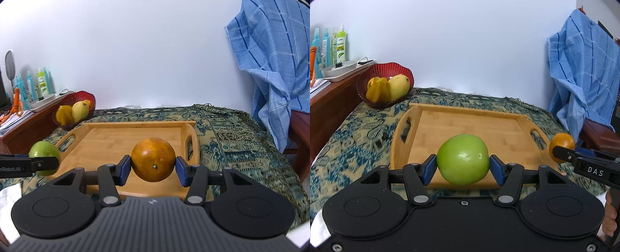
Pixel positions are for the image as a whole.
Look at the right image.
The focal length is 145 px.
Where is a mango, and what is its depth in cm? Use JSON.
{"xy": [398, 85], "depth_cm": 41.6}
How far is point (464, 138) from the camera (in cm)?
14.7
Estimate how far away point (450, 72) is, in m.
0.665
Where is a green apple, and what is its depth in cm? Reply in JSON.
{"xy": [463, 160], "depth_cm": 12.9}
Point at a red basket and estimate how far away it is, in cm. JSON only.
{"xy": [385, 85], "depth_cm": 38.1}
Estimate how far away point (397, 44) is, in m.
0.562
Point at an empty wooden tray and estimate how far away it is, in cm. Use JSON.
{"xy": [465, 128], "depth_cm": 37.7}
